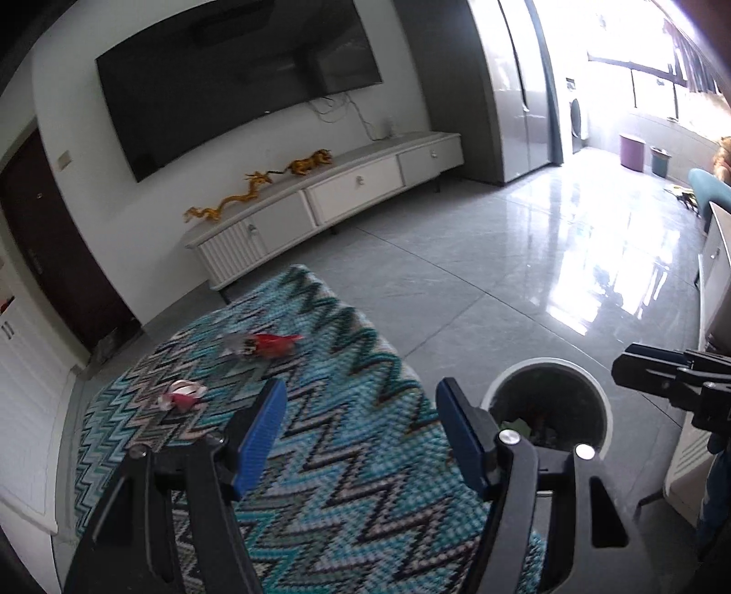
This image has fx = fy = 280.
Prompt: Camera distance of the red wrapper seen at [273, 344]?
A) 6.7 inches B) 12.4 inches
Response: B

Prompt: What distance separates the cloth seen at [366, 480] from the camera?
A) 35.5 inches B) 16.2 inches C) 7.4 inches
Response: C

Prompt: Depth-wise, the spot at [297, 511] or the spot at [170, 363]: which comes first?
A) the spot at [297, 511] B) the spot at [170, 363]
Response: A

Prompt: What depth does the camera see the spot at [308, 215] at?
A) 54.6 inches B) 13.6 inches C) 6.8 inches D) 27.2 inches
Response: A

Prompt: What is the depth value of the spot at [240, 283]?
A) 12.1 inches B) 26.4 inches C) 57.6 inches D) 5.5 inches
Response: C

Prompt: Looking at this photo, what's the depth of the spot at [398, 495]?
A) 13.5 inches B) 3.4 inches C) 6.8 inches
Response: C

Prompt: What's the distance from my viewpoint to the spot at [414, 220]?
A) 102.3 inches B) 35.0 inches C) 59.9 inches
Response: C

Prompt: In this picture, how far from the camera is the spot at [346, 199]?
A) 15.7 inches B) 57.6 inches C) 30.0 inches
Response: B

